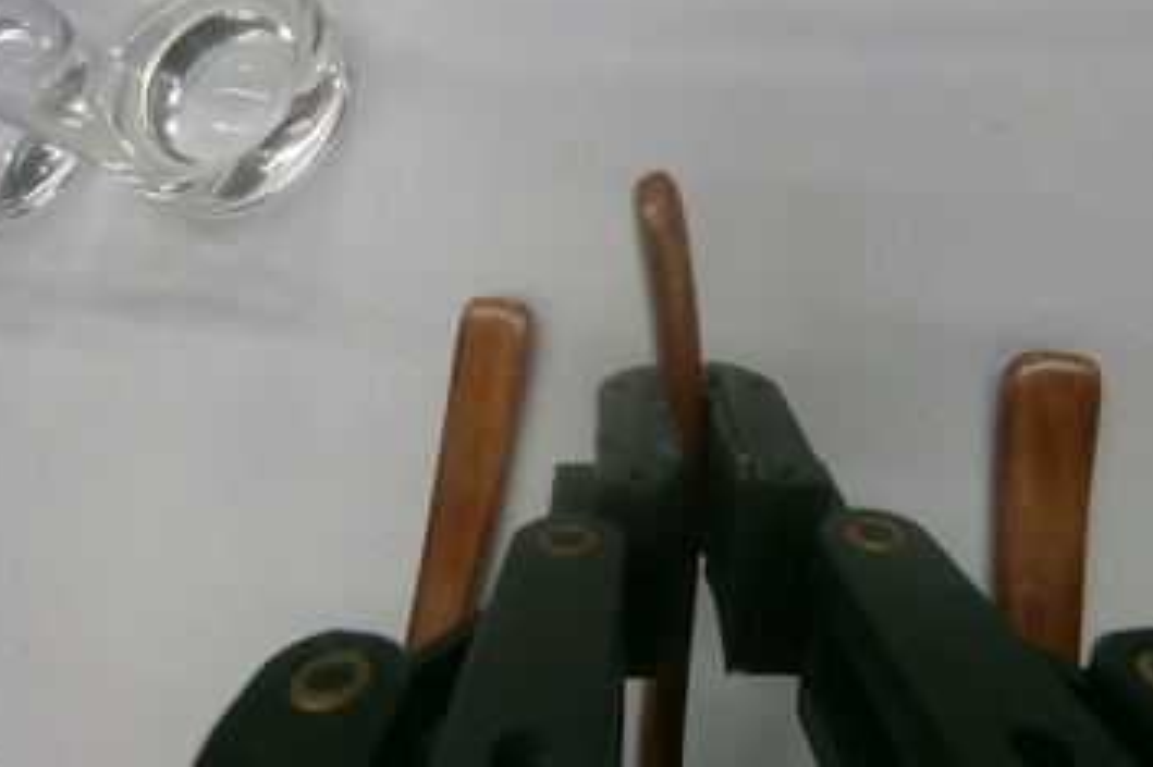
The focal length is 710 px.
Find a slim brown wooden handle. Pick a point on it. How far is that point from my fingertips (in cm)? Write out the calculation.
Where the fingertips would meet: at (673, 418), depth ≈ 11.2 cm
Slim brown wooden handle: at (488, 350), depth ≈ 14.8 cm
Ahead = object depth − fingertip depth = 14.8 − 11.2 = 3.6 cm
Right of the fingertips ≈ -3.6 cm
Down from the fingertips ≈ -1.2 cm
Distance = √(ahead² + right² + down²) = √(3.6² + (-3.6)² + (-1.2)²) = 5.2 cm
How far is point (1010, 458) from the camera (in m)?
0.126
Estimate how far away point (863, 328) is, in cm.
14.1
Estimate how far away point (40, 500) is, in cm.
16.9
